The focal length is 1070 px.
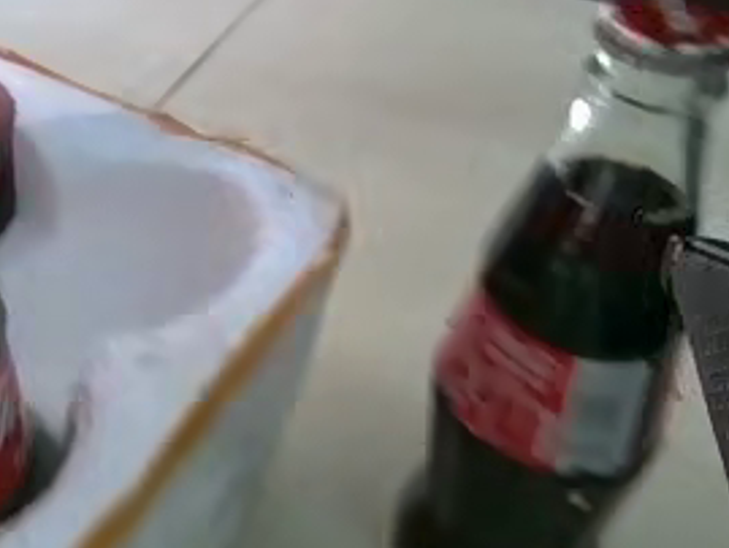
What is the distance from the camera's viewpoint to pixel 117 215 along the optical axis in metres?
0.289

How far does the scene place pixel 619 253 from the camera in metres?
0.238

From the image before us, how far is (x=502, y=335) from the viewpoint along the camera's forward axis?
25.3 centimetres

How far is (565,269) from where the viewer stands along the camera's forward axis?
241 mm

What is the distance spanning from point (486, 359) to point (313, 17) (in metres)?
0.403

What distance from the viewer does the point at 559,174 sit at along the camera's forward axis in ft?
0.795

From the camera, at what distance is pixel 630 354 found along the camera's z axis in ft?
0.810

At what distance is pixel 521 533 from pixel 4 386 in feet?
0.449

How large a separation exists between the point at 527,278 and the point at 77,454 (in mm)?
105

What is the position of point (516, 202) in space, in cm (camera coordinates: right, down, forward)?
(3.4, -1.7, 25.4)

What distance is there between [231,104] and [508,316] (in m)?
0.303

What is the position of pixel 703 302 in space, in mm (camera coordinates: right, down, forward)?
(30, 2, 103)

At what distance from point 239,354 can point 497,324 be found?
59mm

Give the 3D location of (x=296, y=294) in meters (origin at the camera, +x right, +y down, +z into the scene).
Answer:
(-0.017, 0.005, 0.263)

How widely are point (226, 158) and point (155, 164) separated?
20 mm

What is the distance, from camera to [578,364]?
0.811 feet

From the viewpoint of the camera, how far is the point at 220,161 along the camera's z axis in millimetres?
290

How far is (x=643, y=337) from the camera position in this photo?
24.6cm
